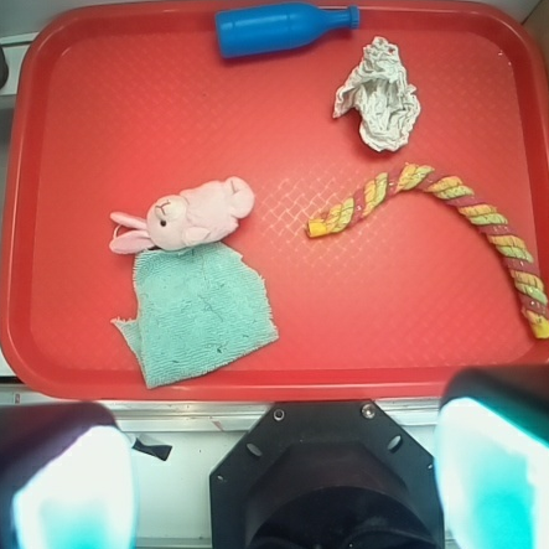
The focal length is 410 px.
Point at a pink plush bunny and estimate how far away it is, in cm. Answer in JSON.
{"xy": [187, 217], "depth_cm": 26.5}
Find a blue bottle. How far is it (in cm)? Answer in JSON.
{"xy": [281, 29], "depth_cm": 29.6}
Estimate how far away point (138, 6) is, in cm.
30.6
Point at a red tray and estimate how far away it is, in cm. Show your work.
Pixel: (61, 321)
Edges: (284, 55), (287, 400)
Apparent size = sqrt((287 - 284)^2 + (400 - 55)^2) = 345 px
True size ≈ 25.4 cm
Depth = focal length * true size / apparent size = 410 * 25.4 / 345 = 30.2 cm
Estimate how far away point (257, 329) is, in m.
0.279
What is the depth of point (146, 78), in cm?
30.6
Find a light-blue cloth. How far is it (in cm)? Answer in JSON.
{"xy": [201, 314], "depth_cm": 27.7}
